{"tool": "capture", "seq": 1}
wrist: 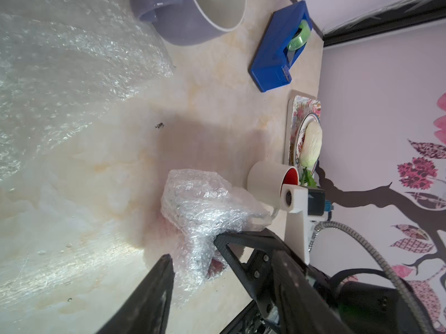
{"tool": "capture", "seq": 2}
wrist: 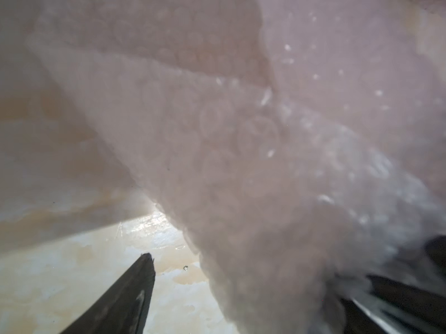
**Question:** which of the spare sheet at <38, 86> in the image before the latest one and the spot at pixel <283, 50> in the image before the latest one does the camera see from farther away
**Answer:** the spot at pixel <283, 50> in the image before the latest one

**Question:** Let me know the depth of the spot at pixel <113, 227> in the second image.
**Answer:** 0.109 meters

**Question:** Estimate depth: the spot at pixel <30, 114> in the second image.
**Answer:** 0.080 meters

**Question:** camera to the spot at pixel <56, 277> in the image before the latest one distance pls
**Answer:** 0.188 meters

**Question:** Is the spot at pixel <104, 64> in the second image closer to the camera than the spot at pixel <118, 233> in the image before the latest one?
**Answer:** yes

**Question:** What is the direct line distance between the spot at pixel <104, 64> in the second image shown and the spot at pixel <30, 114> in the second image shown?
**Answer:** 0.038 meters

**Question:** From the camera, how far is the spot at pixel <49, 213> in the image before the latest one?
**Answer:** 0.176 meters

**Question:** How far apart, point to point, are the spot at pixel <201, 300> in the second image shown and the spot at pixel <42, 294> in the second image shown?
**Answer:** 0.102 meters

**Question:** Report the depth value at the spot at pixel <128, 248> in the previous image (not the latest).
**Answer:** 0.238 meters

